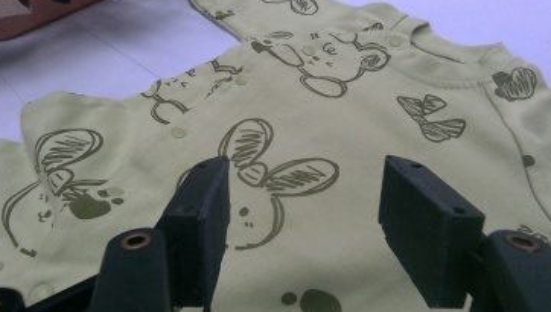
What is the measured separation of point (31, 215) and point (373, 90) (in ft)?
0.763

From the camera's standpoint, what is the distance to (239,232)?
0.175 meters

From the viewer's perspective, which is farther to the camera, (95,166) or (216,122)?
(216,122)

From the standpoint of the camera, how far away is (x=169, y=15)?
352mm

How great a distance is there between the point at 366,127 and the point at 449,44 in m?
0.116

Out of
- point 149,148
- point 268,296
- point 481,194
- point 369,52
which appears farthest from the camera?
point 369,52

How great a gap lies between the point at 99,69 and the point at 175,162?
0.157 metres

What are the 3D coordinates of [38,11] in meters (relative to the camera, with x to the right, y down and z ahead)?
(-0.256, -0.156, 0.357)

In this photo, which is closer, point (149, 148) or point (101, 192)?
point (101, 192)

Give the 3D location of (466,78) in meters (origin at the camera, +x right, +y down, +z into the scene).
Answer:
(0.131, -0.053, 0.227)

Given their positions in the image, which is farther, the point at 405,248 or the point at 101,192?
the point at 101,192

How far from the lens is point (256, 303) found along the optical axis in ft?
0.491

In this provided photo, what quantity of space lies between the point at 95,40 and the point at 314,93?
0.246m

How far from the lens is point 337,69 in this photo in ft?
0.824

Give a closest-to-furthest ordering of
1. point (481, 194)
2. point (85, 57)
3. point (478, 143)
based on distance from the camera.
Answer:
point (481, 194) → point (478, 143) → point (85, 57)

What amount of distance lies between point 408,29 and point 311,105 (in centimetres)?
11.3

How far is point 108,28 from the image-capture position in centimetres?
35.0

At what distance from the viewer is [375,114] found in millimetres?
218

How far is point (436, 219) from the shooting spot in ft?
0.244

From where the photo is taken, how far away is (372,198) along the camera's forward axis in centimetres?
17.9

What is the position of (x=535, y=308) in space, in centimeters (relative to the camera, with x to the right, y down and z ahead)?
(3.9, 2.3, 5.0)

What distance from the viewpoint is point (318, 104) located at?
23.0 cm

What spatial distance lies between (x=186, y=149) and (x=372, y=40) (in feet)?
0.545
